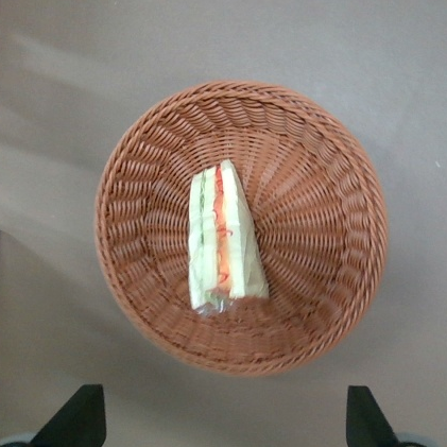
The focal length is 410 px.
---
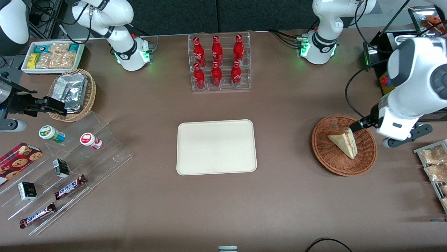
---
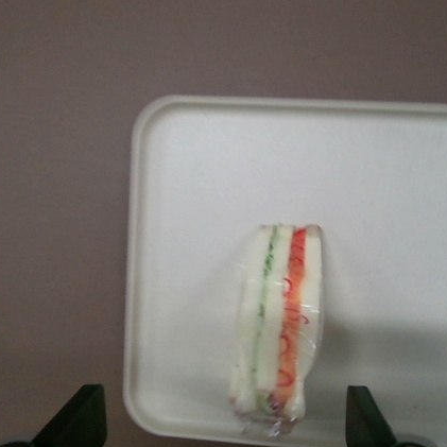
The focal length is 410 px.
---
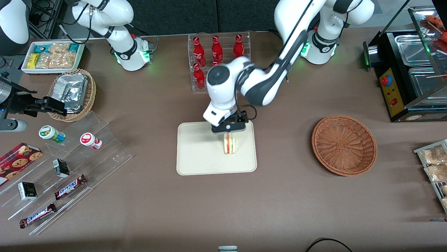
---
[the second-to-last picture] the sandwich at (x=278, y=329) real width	5.5 cm.
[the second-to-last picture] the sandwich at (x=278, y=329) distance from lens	24.8 cm.
